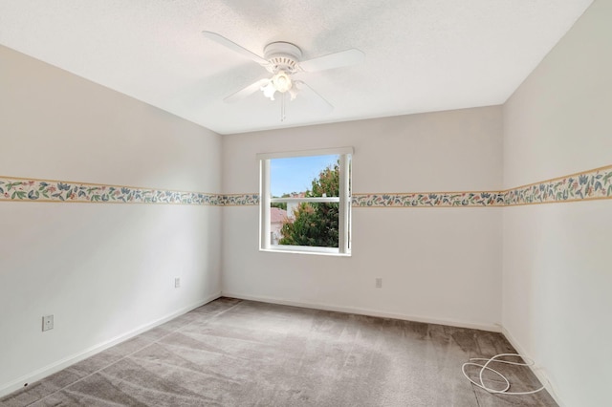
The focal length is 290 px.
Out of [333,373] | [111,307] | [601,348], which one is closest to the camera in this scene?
[601,348]

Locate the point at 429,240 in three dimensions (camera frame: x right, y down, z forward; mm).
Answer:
(1359, 404, 3223)

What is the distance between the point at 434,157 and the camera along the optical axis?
10.6 feet

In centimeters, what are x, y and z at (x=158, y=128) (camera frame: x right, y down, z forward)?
(-159, -81, 316)

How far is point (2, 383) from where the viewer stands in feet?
6.40

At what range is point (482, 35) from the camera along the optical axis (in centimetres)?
180

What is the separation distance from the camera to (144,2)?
1552mm

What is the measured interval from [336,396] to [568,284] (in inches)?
63.9

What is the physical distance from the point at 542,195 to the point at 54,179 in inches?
145

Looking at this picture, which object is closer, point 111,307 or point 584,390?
point 584,390

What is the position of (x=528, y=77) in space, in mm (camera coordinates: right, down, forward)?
(1789, -1012, 2363)

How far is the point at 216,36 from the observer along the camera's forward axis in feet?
4.69

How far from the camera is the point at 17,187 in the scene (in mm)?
2066

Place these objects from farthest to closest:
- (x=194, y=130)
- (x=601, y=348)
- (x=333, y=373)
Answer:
1. (x=194, y=130)
2. (x=333, y=373)
3. (x=601, y=348)

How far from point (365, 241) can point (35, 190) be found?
120 inches

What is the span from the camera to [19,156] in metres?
2.09

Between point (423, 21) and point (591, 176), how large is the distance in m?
1.25

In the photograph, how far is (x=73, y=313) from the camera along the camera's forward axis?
2361 millimetres

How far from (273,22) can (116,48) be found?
3.77ft

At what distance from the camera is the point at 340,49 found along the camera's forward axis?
197 cm

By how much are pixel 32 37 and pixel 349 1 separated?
6.59 ft

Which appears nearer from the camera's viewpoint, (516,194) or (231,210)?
(516,194)

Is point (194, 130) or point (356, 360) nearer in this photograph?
point (356, 360)
